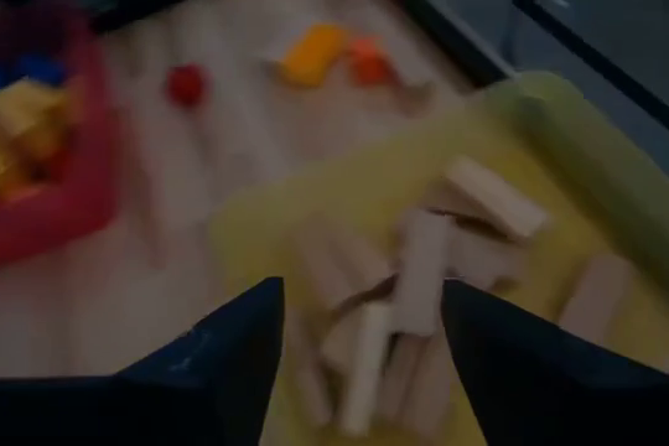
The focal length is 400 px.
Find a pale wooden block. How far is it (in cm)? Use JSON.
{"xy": [519, 217], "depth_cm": 26.5}
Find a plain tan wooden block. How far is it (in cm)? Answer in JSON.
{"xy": [409, 346], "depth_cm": 23.6}
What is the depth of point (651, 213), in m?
0.246
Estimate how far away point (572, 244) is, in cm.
28.1
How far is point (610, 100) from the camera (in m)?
1.363
